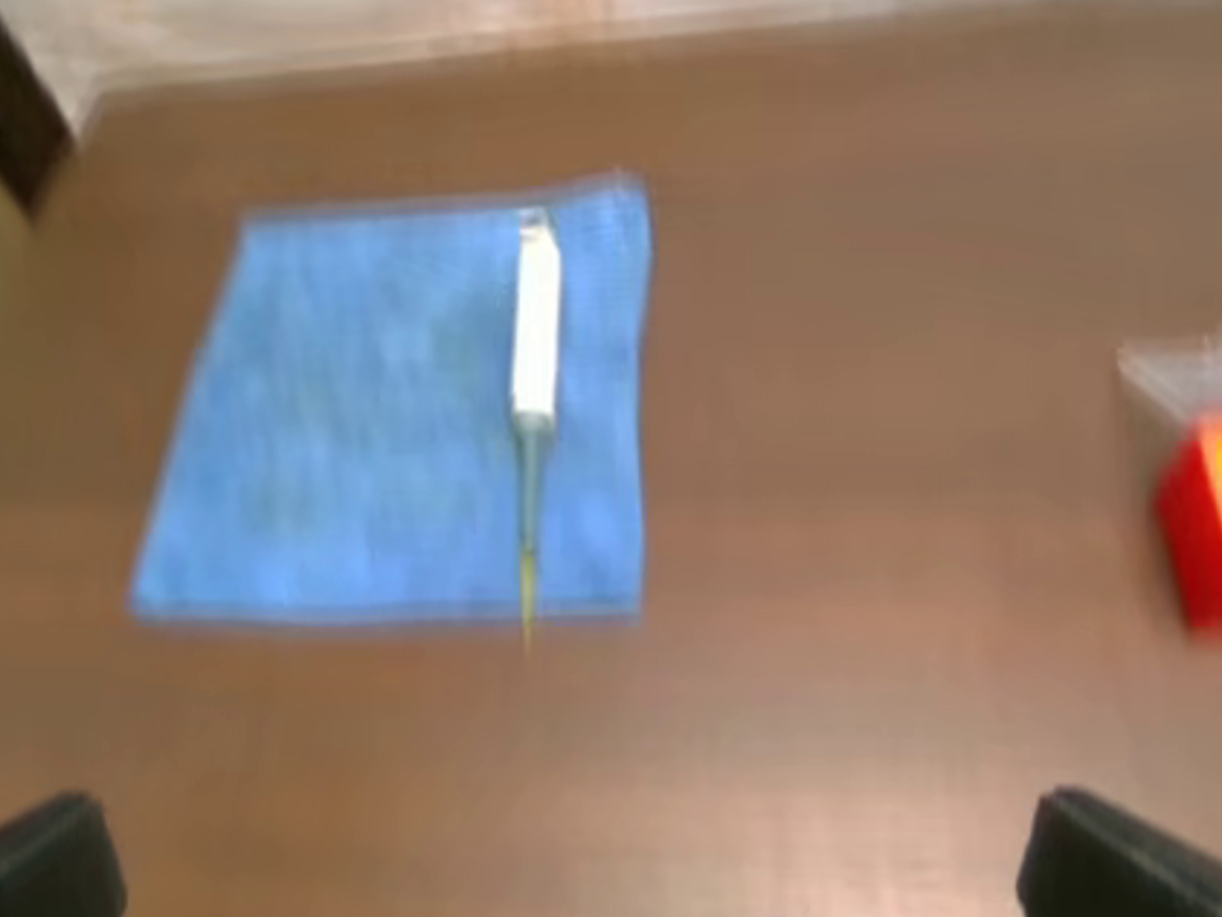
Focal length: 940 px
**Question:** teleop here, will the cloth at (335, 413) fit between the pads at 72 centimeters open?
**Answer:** yes

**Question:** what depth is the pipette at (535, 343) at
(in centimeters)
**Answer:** I'd say 53.4 centimeters.

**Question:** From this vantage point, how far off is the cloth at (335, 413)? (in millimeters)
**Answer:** It's roughly 577 millimeters from the lens.

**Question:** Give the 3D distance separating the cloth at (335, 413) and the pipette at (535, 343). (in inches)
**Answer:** My estimate is 5.3 inches.

